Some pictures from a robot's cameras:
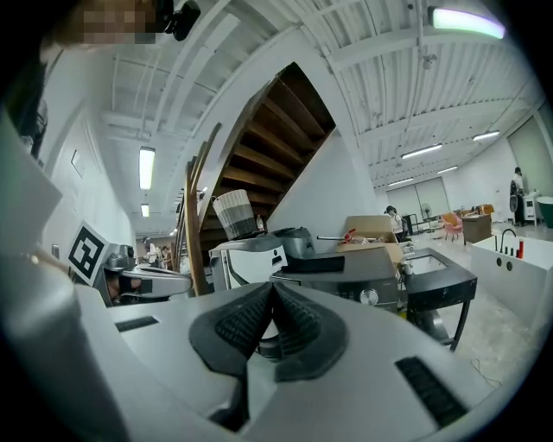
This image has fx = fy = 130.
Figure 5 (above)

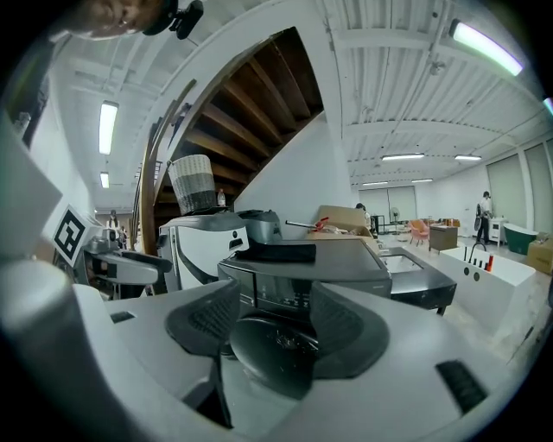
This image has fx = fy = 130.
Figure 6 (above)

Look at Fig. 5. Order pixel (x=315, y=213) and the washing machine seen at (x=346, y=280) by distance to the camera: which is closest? washing machine seen at (x=346, y=280)
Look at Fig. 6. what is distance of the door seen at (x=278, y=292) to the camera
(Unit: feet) 1.2
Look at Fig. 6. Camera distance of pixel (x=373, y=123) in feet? 5.6
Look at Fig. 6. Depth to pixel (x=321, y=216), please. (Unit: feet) 5.2
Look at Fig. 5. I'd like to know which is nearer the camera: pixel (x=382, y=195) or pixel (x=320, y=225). pixel (x=320, y=225)
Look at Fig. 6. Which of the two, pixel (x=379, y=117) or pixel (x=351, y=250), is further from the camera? pixel (x=379, y=117)
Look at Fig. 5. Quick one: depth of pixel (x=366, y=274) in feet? 1.4
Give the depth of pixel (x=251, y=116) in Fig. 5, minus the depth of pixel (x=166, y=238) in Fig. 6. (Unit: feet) 0.6
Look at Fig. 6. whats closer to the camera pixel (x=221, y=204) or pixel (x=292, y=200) pixel (x=221, y=204)
